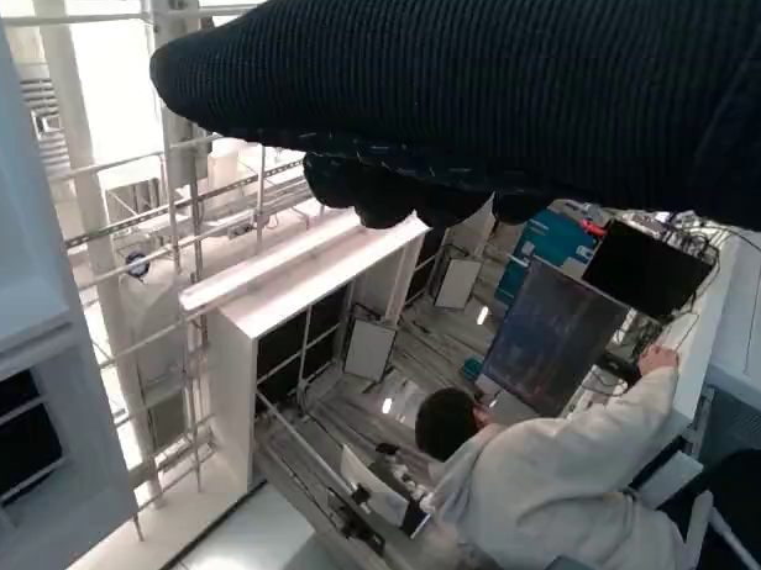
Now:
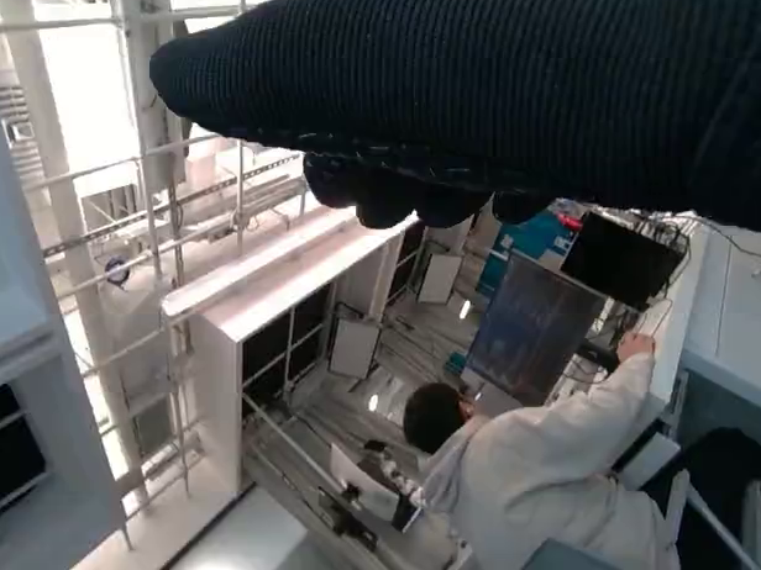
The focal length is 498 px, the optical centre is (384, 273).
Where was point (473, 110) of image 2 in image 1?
on the gripper
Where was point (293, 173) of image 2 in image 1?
hidden
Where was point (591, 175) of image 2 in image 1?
on the gripper
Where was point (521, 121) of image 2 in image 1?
on the gripper
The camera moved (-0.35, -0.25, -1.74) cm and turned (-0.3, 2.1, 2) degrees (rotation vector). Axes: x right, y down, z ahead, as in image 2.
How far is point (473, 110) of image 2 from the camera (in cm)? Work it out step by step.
Same point in image 1: it moves with the camera, so can't triangulate
Depth: about 6.4 cm
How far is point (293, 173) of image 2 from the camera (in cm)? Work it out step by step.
Same point in image 1: hidden, so can't triangulate
Depth: about 324.8 cm
